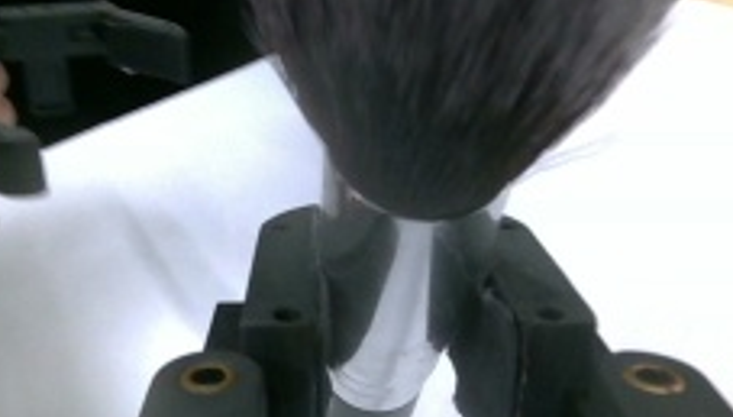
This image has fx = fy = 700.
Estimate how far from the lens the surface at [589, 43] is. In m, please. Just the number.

0.06

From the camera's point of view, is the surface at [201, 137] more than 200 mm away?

Yes

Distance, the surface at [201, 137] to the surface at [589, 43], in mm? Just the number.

419

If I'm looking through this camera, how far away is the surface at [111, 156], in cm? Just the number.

47

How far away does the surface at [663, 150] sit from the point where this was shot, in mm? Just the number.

345

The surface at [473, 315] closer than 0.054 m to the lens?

No

